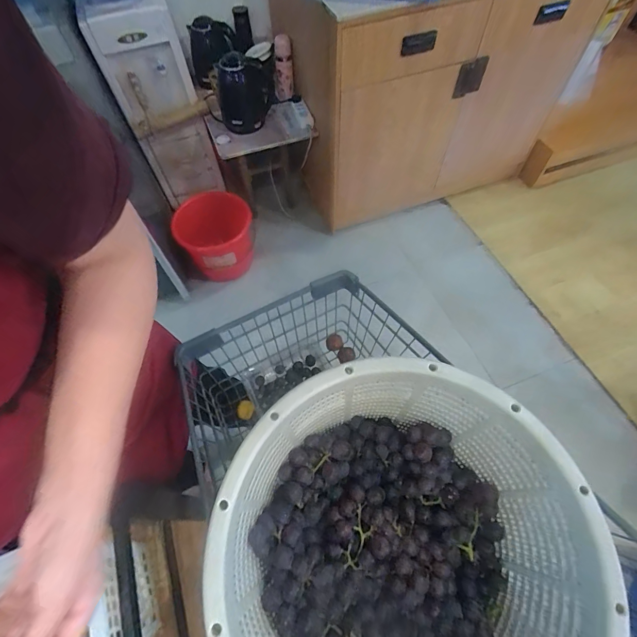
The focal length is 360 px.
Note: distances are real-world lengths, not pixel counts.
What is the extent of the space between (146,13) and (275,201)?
0.719 m

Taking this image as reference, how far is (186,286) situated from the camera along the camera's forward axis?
1.427 meters

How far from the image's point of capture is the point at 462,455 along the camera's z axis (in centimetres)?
53.2

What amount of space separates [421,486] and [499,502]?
0.345 feet

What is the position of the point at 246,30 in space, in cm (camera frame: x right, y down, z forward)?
(-26.9, -107.9, 134.1)

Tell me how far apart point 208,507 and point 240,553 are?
0.326 meters

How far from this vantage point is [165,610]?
0.465 metres

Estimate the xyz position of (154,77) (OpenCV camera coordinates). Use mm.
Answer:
(-553, -815, 1212)

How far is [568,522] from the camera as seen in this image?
39.1cm

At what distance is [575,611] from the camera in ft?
1.215

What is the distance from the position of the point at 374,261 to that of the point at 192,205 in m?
0.757

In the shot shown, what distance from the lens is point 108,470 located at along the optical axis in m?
0.308

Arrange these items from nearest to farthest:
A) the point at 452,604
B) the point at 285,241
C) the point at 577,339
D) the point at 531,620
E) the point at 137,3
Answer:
the point at 531,620
the point at 452,604
the point at 137,3
the point at 577,339
the point at 285,241

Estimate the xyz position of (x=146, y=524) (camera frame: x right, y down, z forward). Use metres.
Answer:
(-0.234, 0.281, 0.489)

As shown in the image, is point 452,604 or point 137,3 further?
point 137,3

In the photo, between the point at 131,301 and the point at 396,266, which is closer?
the point at 131,301

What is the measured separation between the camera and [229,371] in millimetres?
753

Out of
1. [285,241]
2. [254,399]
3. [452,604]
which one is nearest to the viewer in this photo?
[452,604]

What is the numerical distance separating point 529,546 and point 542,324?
1037 mm

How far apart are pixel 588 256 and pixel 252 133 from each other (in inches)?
53.70

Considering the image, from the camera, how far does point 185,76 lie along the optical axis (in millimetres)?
1252

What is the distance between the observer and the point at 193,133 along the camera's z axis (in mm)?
1389

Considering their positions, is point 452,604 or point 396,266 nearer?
point 452,604
